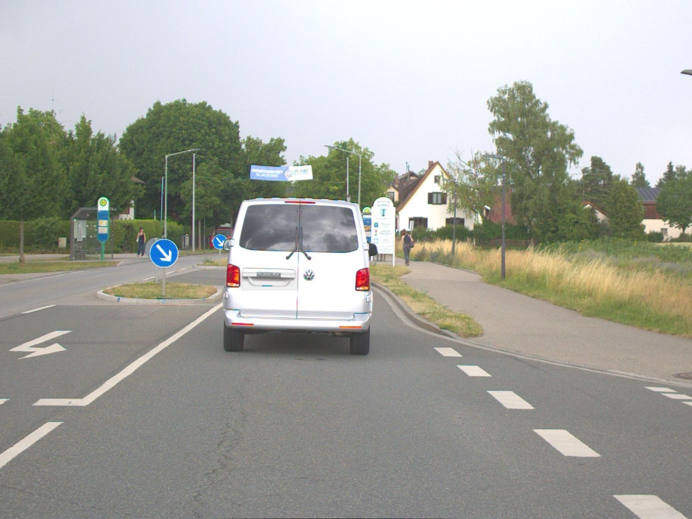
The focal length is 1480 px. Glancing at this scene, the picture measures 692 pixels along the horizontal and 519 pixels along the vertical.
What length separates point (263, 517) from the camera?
25.8ft

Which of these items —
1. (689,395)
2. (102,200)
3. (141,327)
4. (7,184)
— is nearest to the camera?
(689,395)

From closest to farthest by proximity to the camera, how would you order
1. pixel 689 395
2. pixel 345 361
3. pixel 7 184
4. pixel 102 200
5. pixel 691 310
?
1. pixel 689 395
2. pixel 345 361
3. pixel 691 310
4. pixel 7 184
5. pixel 102 200

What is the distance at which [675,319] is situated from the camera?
86.8 feet

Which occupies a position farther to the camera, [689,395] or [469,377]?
[469,377]

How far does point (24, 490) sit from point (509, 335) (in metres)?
15.1

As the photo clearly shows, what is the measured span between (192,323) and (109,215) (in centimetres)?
5378

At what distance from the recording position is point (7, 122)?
58782 millimetres

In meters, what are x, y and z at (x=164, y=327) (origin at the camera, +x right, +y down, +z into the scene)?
(-2.79, 1.04, 22.75)

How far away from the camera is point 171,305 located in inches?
1156

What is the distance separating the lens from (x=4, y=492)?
8.60 metres

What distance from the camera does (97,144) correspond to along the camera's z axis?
75294mm

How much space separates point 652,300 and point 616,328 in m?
4.25

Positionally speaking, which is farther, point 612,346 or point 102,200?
point 102,200

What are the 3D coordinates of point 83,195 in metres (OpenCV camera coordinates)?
(-13.28, -3.22, 74.85)

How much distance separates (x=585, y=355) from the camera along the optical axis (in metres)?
19.7

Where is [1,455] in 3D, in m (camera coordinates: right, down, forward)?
(-2.32, 1.31, 9.97)

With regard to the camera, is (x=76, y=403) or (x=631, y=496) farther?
(x=76, y=403)

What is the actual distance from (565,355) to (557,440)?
340 inches

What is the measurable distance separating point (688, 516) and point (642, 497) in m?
0.59

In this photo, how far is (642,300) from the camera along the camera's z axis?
30156 millimetres

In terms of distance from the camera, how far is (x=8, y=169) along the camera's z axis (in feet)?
189

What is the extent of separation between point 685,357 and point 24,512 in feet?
43.6
